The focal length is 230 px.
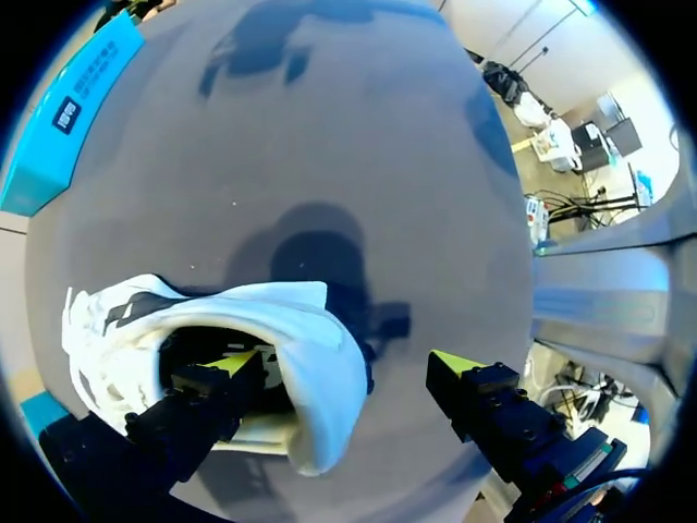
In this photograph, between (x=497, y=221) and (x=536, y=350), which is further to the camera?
(x=536, y=350)

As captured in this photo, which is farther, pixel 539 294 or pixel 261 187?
pixel 539 294

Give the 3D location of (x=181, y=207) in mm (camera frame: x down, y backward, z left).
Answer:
(-52, -160, 146)

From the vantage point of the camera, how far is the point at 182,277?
0.519 feet

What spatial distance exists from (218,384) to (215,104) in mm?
253

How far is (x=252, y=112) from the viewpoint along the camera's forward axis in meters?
0.171

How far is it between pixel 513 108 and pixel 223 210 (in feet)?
7.213

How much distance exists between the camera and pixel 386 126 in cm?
18.8

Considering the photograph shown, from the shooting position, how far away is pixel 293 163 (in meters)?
0.175

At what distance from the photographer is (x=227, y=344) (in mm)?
122

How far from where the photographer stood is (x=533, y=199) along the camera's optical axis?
69.8 centimetres

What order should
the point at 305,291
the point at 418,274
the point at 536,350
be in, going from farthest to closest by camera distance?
the point at 536,350 → the point at 418,274 → the point at 305,291

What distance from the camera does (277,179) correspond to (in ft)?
0.567

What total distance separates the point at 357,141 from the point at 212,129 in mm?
142

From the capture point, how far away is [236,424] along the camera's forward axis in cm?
6.6

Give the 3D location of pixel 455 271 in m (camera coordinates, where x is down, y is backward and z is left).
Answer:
(0.005, -0.191, -0.098)

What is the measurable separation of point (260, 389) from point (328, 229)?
0.407 ft

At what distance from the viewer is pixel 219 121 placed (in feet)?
0.547

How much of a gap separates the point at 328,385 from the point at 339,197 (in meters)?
0.143

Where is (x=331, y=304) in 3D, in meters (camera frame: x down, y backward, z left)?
(0.029, -0.174, 0.012)

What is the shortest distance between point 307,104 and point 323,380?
22.5cm

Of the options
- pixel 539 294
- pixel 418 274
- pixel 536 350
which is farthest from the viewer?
pixel 536 350

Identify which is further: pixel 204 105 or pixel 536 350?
pixel 536 350
